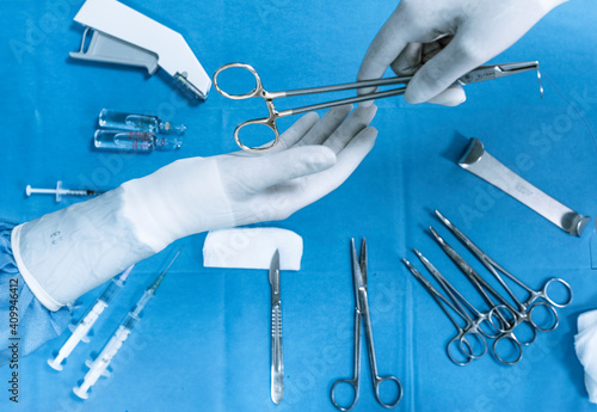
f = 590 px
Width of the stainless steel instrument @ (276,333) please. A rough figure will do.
1 centimeter.
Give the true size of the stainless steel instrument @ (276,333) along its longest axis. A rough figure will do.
15 centimeters.
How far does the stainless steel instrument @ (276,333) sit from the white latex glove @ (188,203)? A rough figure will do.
18 centimeters.
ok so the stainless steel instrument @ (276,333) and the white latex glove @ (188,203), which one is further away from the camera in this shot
The stainless steel instrument.
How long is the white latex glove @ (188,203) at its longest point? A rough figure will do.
30 centimeters.
